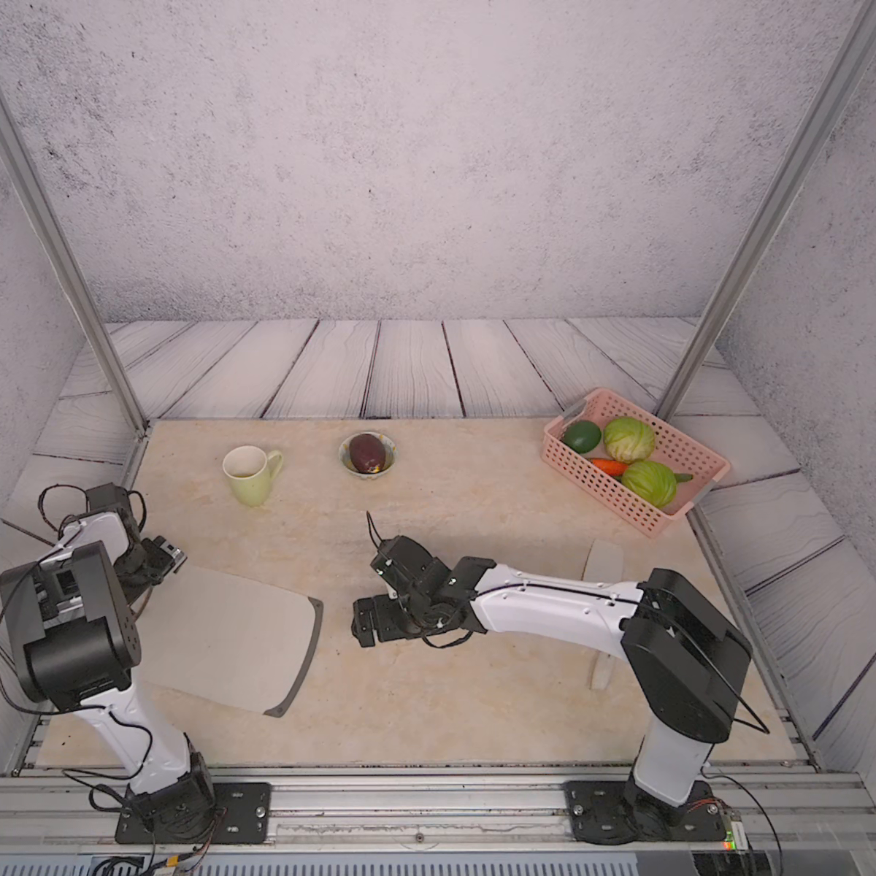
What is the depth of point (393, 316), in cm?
107.3
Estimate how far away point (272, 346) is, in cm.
112.0
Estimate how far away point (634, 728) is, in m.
0.819
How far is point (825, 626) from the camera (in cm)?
83.2
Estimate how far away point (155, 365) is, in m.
1.161
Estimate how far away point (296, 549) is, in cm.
102.4
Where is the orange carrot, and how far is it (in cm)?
(616, 471), 102.2 cm
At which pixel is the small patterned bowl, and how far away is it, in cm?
(368, 455), 108.9 cm
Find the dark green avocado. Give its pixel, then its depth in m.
(582, 436), 1.151 m
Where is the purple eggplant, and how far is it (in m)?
(367, 452), 1.100 m
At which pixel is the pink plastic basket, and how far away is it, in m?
(675, 447), 1.113 m
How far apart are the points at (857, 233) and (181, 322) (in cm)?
109.8
